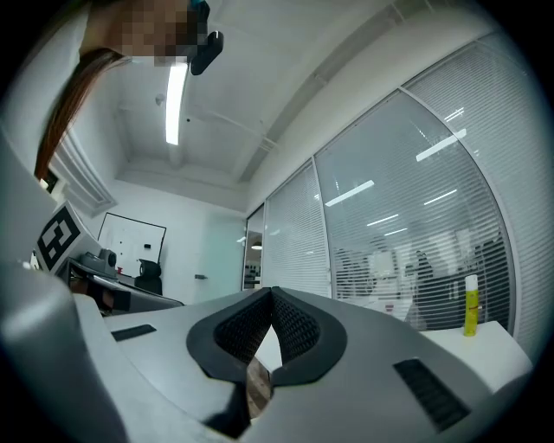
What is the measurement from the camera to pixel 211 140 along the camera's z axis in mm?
2122

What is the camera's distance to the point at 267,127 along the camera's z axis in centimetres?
188.5

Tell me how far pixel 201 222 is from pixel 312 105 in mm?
2743

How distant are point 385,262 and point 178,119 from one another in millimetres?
2460

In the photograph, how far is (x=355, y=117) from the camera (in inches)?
35.85

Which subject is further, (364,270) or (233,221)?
(233,221)

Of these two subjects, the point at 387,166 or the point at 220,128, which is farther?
the point at 220,128

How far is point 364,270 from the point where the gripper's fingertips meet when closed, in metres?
0.84

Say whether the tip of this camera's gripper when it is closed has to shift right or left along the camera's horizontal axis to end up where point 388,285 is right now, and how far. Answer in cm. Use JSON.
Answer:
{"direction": "right", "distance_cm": 62.2}

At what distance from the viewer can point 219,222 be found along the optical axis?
2482 mm

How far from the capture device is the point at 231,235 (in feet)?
8.27

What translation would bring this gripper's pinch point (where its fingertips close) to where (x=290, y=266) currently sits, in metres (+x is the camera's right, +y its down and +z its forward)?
(0.152, 0.410, 1.188)

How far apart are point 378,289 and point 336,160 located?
3.500 ft

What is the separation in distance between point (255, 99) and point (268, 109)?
255mm

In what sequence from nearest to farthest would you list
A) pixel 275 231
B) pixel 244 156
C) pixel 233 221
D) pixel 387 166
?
1. pixel 387 166
2. pixel 275 231
3. pixel 244 156
4. pixel 233 221

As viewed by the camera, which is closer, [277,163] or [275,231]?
[275,231]

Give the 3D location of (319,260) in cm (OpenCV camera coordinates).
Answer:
(35.3, 31.7, 100.8)

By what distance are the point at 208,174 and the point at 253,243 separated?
6.135ft

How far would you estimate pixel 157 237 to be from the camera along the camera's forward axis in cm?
162.8

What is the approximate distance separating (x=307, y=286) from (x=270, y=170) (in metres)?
1.92

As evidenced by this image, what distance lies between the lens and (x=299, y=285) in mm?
1128

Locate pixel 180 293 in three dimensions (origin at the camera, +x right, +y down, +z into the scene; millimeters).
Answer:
(-1598, 1220, 1737)

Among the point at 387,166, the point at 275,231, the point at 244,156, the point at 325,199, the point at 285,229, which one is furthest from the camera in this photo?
the point at 244,156

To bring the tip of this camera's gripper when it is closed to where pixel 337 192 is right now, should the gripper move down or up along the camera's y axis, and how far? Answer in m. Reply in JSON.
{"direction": "up", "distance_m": 0.288}

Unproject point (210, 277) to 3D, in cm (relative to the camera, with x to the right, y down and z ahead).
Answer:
(-115.8, 100.2, 208.0)

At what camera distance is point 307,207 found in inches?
50.75

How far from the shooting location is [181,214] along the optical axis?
2.16 meters
